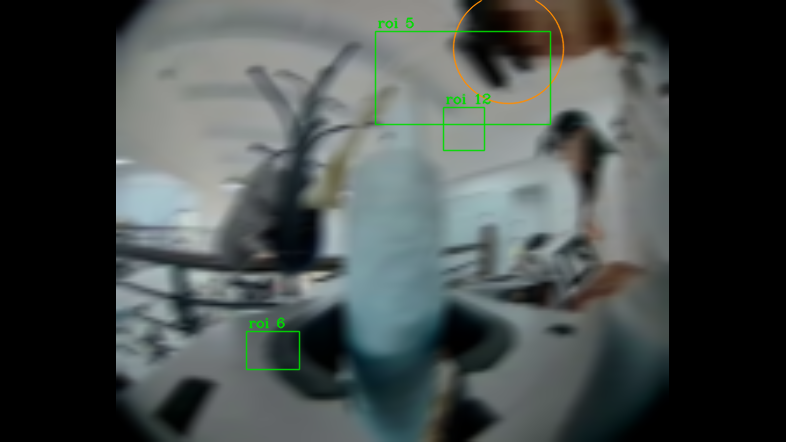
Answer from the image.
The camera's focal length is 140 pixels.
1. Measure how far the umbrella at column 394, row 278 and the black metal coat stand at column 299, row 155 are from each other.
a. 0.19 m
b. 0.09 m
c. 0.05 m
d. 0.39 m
d
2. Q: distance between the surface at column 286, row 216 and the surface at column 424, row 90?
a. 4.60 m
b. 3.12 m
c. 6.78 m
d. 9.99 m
b
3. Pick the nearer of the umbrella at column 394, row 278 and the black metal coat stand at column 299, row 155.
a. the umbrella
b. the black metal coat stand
a
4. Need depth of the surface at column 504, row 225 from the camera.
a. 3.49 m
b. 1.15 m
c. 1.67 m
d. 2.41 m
a
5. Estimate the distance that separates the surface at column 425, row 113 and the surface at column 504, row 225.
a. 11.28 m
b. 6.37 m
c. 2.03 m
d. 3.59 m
d
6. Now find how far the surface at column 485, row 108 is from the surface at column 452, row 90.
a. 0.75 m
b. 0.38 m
a
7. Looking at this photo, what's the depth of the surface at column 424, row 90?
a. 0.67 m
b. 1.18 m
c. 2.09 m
c
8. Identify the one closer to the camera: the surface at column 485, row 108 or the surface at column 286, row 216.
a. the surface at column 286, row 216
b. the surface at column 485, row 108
a
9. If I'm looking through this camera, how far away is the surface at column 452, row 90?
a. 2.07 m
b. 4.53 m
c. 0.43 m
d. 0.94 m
a
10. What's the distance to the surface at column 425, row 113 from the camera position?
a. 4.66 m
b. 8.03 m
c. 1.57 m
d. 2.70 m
d
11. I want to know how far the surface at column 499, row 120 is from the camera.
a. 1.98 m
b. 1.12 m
a
